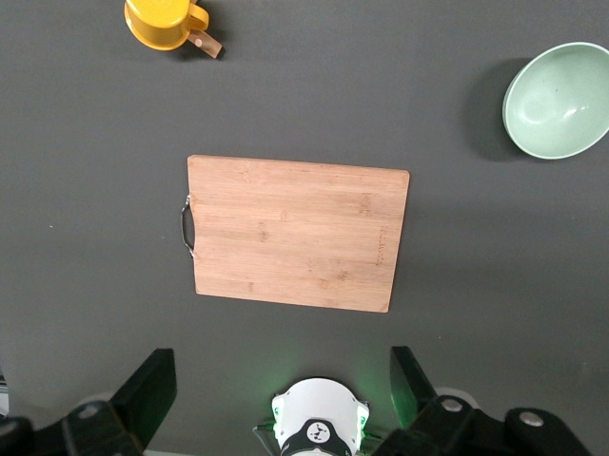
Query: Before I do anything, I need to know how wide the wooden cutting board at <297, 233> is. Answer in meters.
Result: 0.325 m
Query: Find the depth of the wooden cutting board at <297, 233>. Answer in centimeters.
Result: 57.7 cm
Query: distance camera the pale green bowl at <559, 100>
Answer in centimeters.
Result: 48.7 cm
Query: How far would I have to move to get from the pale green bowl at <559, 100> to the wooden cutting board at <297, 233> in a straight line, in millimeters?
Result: 404 mm
